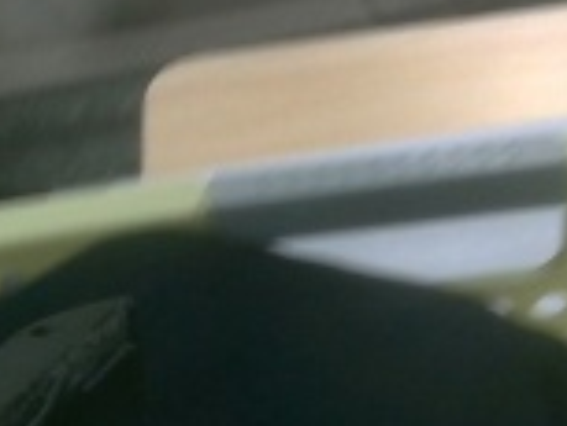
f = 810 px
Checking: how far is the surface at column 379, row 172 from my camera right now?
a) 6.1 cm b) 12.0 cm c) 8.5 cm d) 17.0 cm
d) 17.0 cm
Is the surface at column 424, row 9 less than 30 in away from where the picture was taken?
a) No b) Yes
a) No
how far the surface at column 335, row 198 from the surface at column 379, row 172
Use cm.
1.1 cm.
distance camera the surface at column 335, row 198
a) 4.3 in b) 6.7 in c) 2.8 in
b) 6.7 in
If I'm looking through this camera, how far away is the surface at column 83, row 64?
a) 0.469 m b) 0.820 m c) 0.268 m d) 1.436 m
d) 1.436 m
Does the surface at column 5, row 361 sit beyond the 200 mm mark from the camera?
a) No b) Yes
a) No
